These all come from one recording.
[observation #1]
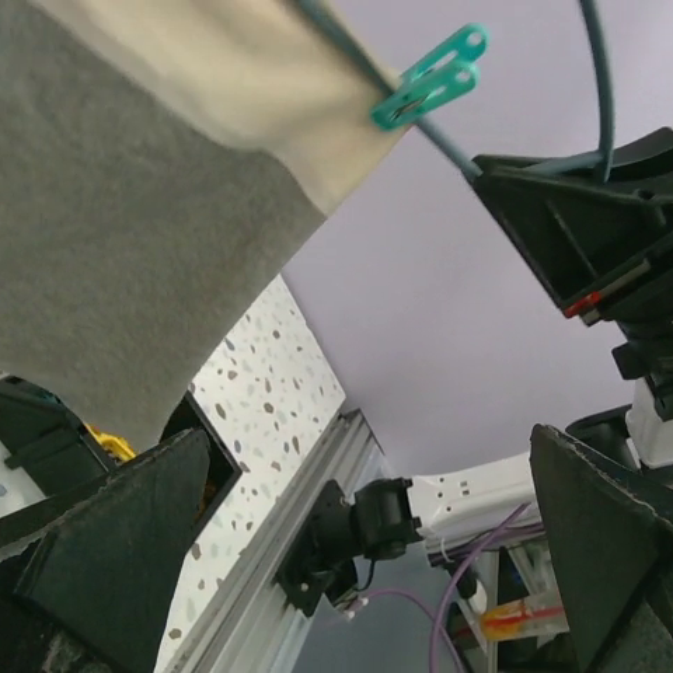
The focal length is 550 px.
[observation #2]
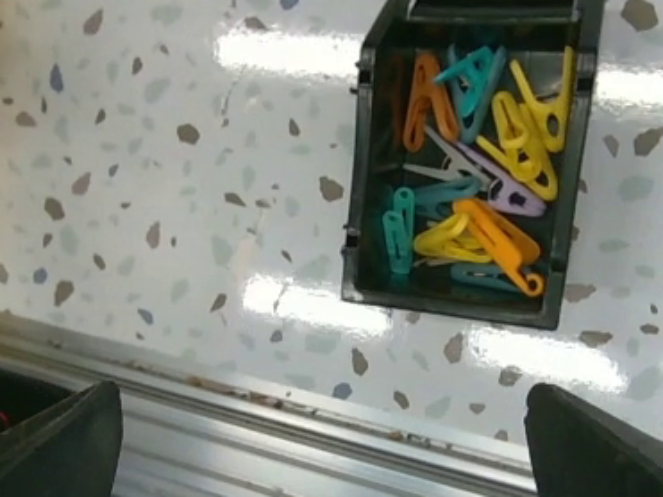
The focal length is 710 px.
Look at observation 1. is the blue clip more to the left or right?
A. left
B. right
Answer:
B. right
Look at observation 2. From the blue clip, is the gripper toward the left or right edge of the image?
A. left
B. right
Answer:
A. left
